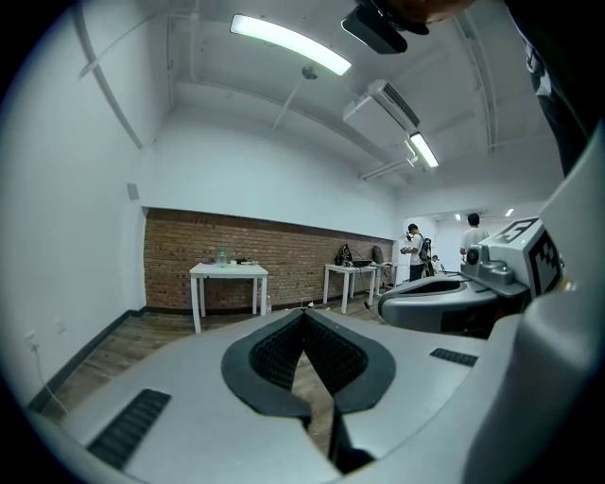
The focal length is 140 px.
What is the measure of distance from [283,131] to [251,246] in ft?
6.678

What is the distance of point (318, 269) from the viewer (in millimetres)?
2582

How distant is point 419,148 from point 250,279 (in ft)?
11.597

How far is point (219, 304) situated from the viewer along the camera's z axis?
177.8 centimetres

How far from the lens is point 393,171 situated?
3045 mm

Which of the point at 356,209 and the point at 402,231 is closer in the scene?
the point at 356,209

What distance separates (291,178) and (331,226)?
1.103 m

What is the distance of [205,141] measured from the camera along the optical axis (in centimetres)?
155.8

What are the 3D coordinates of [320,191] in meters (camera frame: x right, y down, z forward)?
(0.364, -0.899, 2.482)

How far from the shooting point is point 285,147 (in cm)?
215.8

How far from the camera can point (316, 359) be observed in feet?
0.279

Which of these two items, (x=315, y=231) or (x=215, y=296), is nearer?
(x=215, y=296)

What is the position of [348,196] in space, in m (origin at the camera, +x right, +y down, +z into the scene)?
(0.992, -0.940, 2.822)

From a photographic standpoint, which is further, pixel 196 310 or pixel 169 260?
pixel 169 260

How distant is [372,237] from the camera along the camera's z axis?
3414 millimetres

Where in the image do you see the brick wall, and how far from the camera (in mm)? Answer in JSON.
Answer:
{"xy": [294, 260], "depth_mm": 2357}

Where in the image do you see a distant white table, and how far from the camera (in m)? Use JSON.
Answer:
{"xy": [228, 273], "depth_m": 1.338}

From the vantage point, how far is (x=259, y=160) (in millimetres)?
1952

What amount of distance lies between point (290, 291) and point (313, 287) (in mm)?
453
